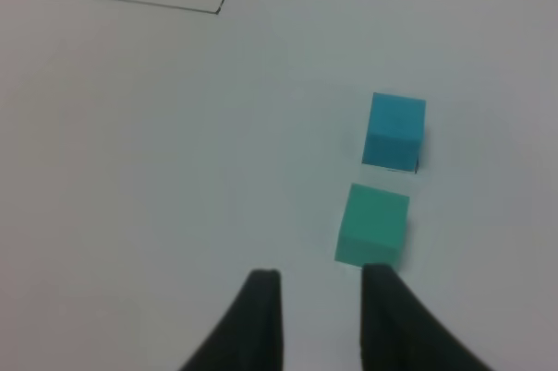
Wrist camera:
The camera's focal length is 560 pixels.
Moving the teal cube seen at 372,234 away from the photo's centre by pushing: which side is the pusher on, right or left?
Left
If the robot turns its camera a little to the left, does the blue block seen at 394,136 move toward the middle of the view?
No
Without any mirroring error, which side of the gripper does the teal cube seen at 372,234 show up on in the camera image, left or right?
Right
